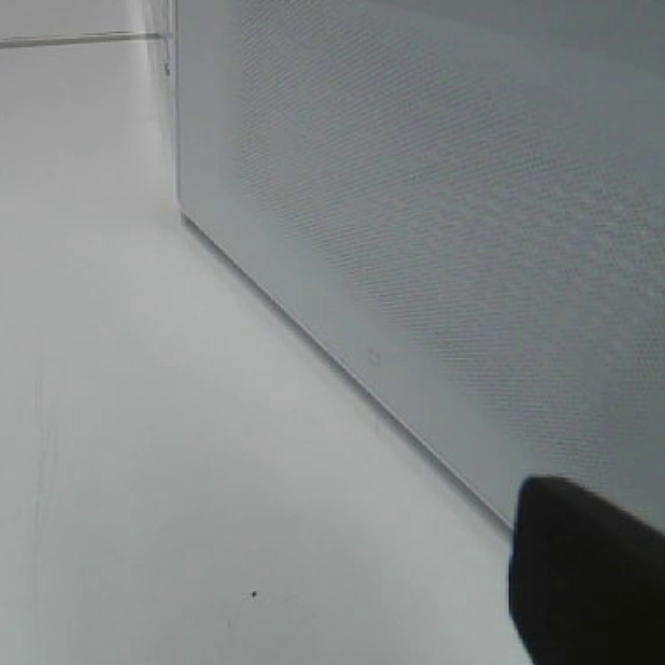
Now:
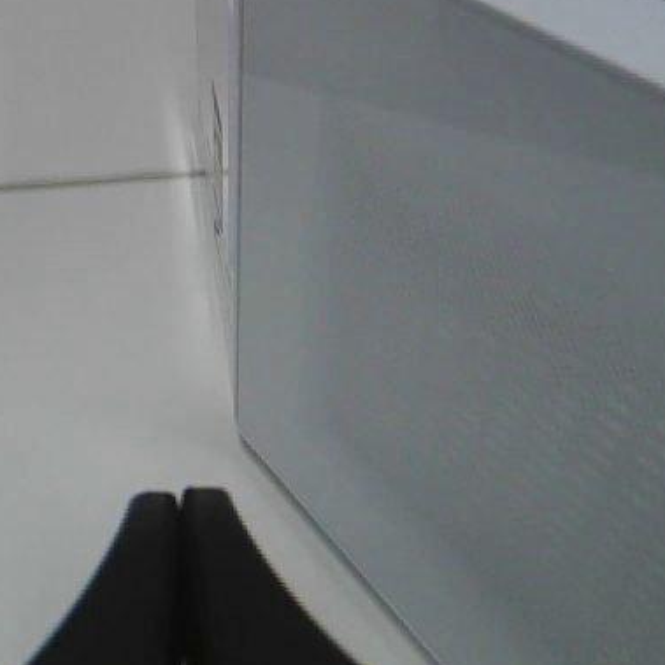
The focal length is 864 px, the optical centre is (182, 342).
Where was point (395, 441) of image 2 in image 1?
[283, 170]
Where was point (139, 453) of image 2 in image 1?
[103, 232]
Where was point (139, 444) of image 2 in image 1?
[103, 226]
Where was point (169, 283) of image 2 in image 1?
[127, 116]
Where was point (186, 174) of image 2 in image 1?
[144, 36]
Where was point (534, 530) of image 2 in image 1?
[364, 202]
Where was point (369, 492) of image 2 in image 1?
[269, 223]
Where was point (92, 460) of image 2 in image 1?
[66, 236]
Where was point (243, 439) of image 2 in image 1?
[183, 215]
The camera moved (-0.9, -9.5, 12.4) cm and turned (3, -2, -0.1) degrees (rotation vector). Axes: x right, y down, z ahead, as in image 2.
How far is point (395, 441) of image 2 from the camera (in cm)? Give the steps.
In image 1: (283, 170)
Lens distortion: small
Without the rotation = (283, 170) rotated by (-3, 2, 0.1) degrees = (313, 216)
Shift in y = 216 - 441 = -225 px
Pixels from centre = 216 - 342 = -126 px
Depth = (focal length * move down - pixels from centre * move ahead) / shift = (864 * (-9.5) - (-126) * 12.4) / (-225) = (-8208 - (-1562.4)) / (-225) = -6645.6 / (-225) = 29.5 cm
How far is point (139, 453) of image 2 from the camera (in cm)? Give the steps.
In image 1: (103, 232)
Lens distortion: small
Without the rotation = (103, 232) rotated by (-3, 2, 0.1) degrees = (134, 278)
Shift in y = 278 - 453 = -175 px
Pixels from centre = 278 - 342 = -64 px
Depth = (focal length * move down - pixels from centre * move ahead) / shift = (864 * (-9.5) - (-64) * 12.4) / (-175) = (-8208 - (-793.6)) / (-175) = -7414.4 / (-175) = 42.4 cm
